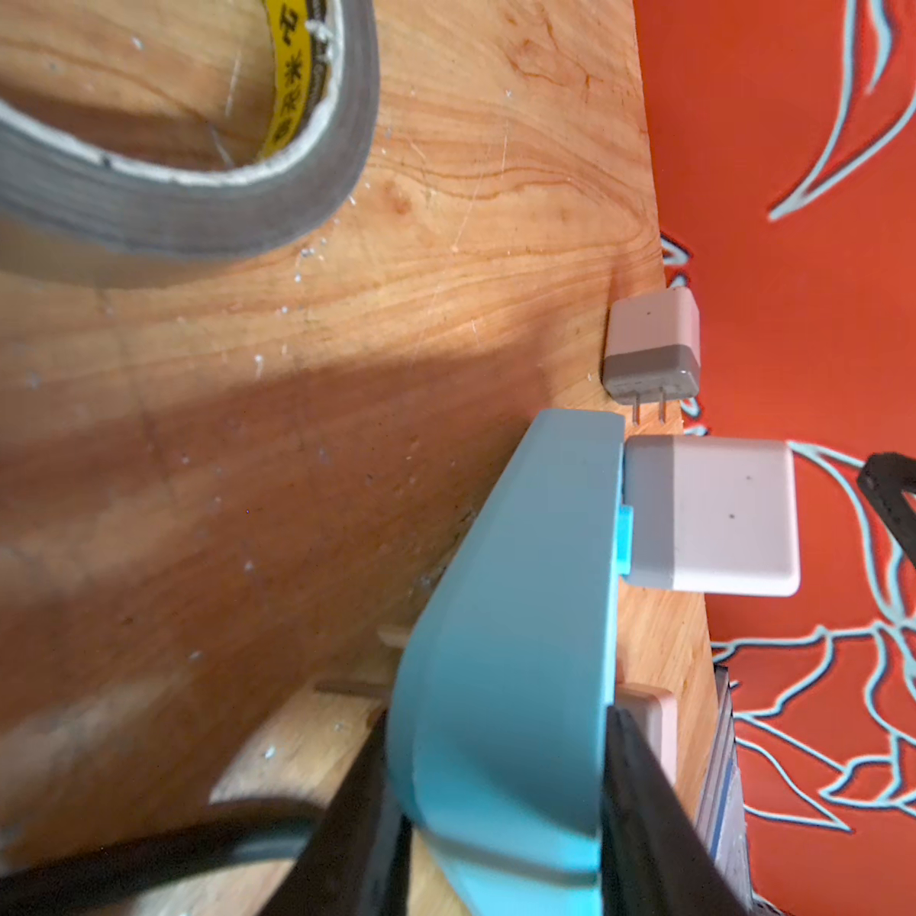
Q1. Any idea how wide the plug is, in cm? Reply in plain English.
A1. To grasp the plug, the gripper must open about 5.2 cm.

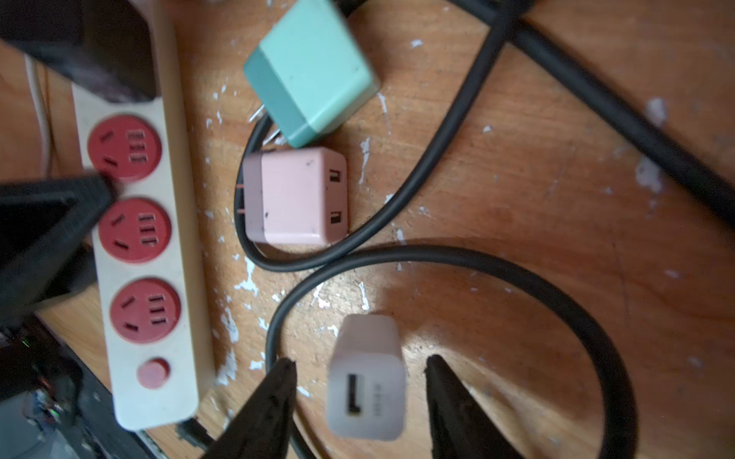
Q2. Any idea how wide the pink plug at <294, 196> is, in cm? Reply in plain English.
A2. To grasp the pink plug at <294, 196>, the gripper must open about 5.0 cm.

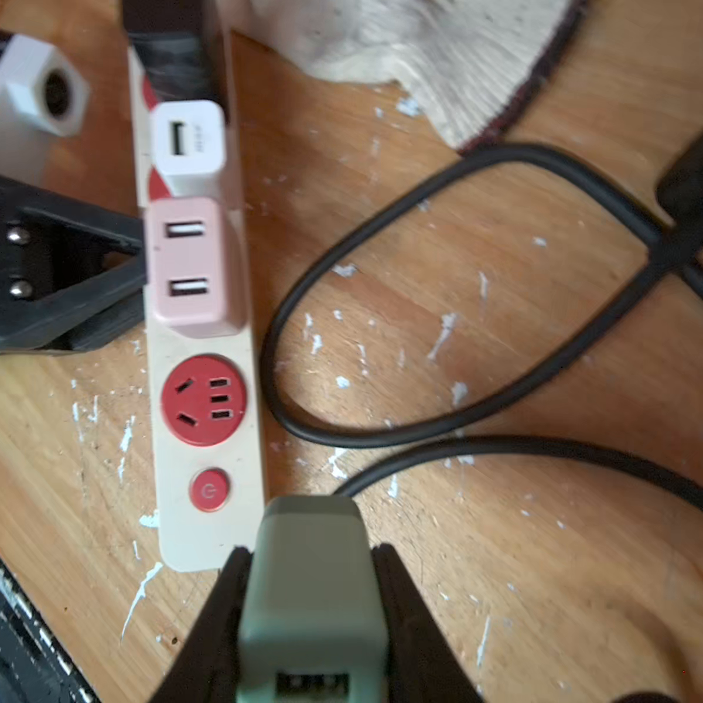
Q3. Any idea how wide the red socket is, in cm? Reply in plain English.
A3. To grasp the red socket, the gripper must open about 3.8 cm.

